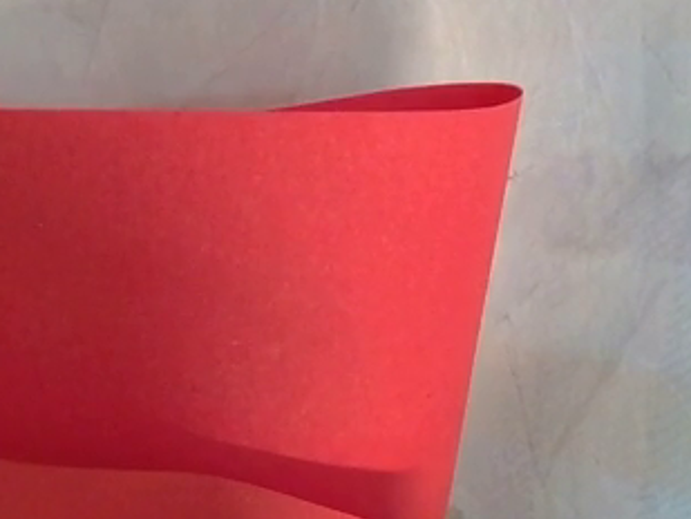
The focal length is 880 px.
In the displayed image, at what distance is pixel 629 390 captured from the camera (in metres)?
0.206

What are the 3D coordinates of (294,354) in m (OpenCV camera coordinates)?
(-0.006, 0.010, 0.094)

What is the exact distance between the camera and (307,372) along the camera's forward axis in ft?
0.316

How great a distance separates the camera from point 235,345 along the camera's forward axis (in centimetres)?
8.9

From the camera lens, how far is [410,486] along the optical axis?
0.371 ft

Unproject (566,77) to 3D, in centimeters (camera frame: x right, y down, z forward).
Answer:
(3.8, -3.1, 16.1)

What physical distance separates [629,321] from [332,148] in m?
0.127

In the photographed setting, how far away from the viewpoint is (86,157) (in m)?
0.074

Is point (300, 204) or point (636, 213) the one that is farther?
point (636, 213)

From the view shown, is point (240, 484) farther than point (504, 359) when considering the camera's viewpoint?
No

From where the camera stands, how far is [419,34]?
12.4 centimetres

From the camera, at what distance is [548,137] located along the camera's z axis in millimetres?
158

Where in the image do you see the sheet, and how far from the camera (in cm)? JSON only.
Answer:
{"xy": [83, 287], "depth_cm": 7.6}

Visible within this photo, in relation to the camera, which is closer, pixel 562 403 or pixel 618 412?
pixel 562 403

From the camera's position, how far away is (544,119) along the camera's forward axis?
15.6 cm

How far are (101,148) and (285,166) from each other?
0.80 inches

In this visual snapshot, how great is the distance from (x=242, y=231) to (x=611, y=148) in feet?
0.370
